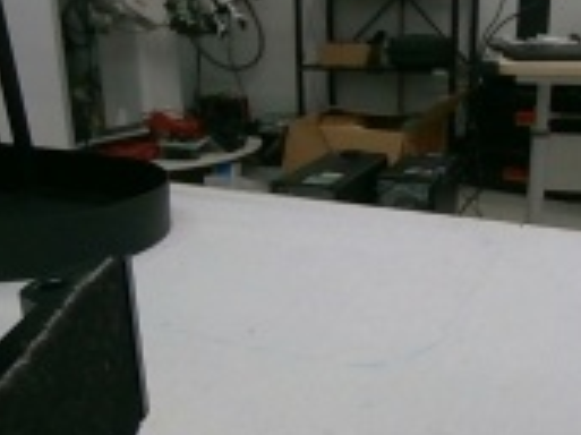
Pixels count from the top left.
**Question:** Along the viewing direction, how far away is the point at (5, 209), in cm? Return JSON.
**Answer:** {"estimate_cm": 49.9}

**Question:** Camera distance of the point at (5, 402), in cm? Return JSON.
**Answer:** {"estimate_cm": 6.8}

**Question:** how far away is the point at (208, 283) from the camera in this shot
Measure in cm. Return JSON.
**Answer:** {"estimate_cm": 36.1}

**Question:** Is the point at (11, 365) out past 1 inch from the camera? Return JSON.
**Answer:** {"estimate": true}

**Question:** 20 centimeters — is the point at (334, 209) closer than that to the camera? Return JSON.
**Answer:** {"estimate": false}

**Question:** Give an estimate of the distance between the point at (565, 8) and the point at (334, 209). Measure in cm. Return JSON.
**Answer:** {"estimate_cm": 290.1}

